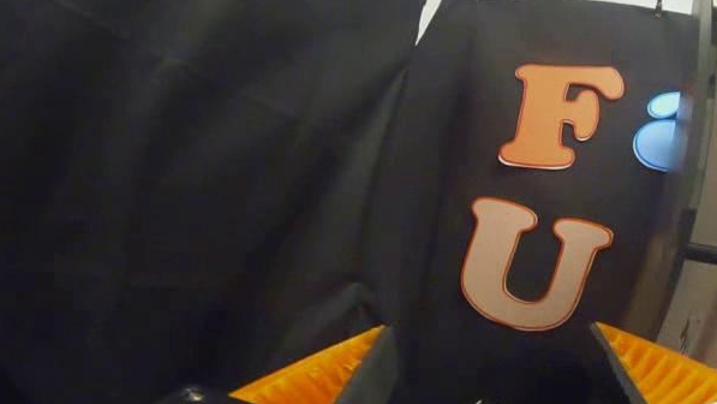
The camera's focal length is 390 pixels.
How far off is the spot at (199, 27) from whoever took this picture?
46.9 cm

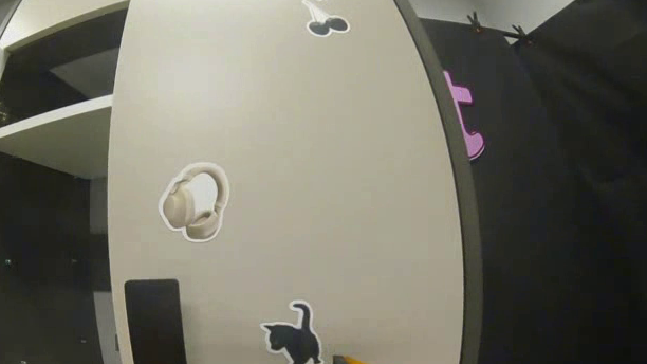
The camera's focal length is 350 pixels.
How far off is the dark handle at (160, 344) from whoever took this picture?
15.5 cm

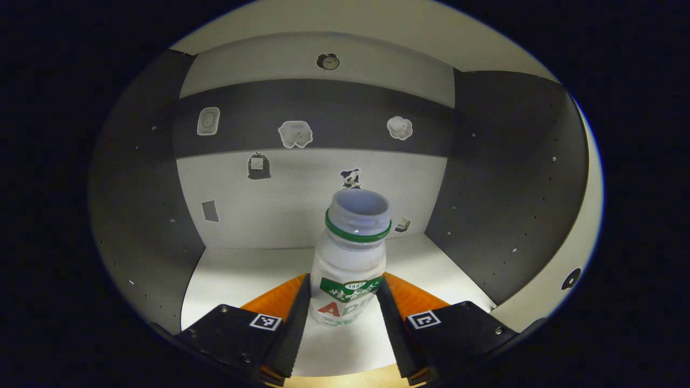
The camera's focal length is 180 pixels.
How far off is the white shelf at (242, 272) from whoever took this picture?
22.7 cm

